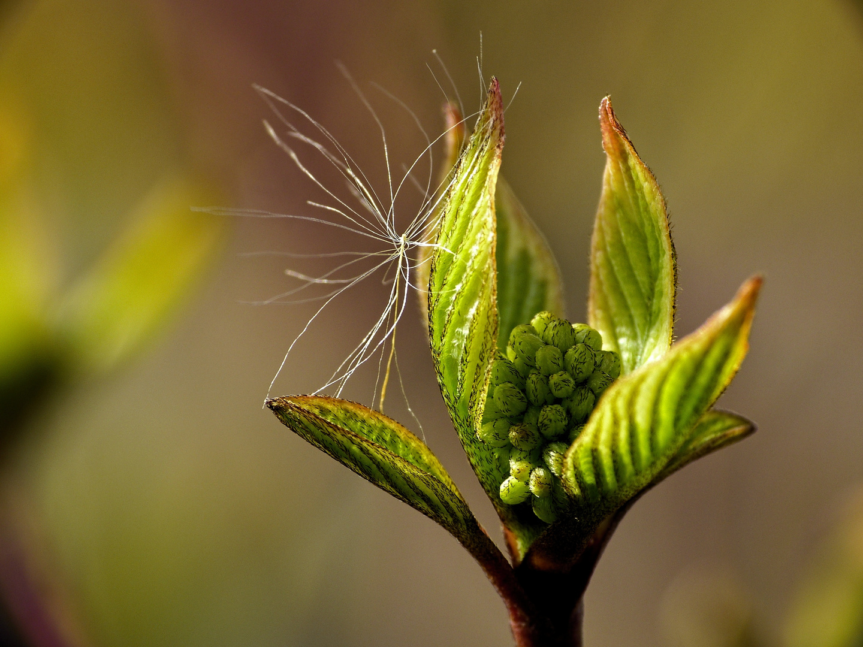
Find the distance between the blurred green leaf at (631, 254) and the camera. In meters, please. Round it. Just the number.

0.06

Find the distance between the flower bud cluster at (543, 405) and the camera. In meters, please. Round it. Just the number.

0.05

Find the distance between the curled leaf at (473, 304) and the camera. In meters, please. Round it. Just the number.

0.05

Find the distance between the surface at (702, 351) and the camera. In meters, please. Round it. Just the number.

0.05

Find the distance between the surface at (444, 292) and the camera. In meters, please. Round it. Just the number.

0.05

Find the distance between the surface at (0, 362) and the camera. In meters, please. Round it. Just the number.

0.09

